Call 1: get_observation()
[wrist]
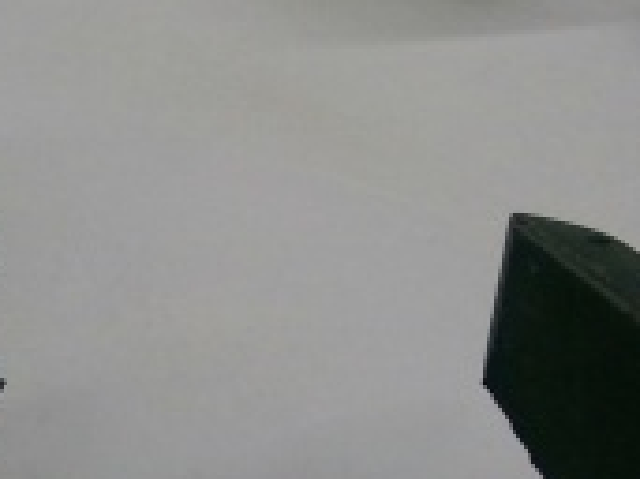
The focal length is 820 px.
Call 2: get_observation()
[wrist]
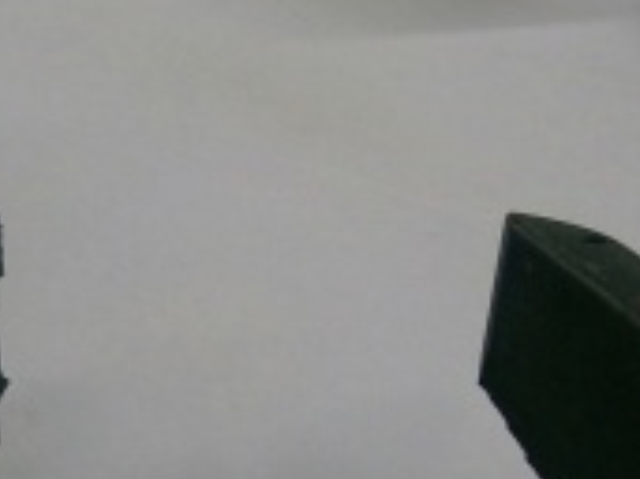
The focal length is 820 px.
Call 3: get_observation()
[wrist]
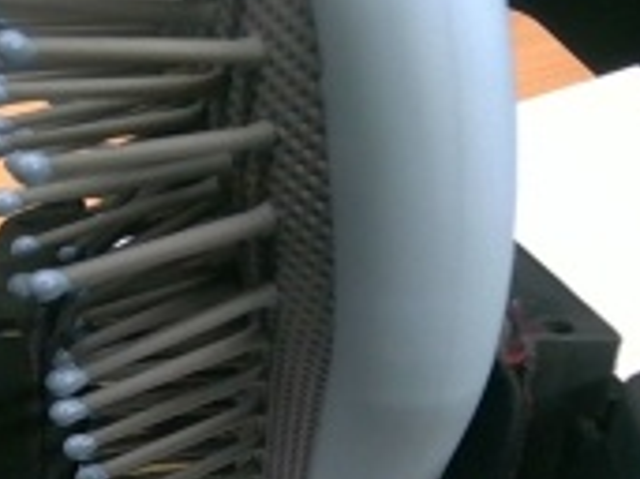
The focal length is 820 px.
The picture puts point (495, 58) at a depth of 6.8 cm.
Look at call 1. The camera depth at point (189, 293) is 18.4 cm.
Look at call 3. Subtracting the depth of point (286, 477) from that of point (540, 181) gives 35.1 cm.
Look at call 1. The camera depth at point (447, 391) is 18.0 cm.
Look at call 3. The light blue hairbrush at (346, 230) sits 7.1 cm from the camera.
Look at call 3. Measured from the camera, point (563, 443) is 9.0 cm away.
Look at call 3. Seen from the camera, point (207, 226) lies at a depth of 7.9 cm.
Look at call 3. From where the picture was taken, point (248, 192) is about 8.0 cm away.
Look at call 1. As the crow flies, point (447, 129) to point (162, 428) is 15.6 cm.
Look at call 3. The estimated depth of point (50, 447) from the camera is 8.4 cm.
